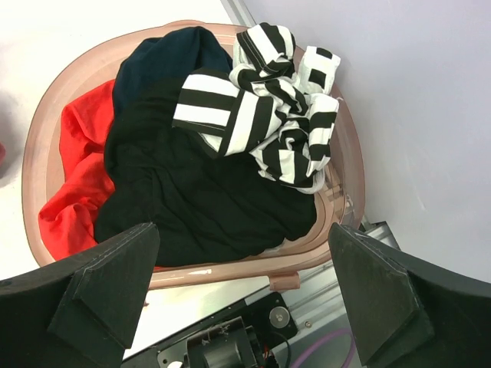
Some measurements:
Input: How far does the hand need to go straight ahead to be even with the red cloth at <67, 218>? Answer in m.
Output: About 0.117 m
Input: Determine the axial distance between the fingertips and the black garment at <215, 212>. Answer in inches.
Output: About 5.4 in
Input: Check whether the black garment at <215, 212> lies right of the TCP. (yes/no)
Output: No
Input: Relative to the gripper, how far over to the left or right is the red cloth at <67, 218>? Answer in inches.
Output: Left: 8.2 in
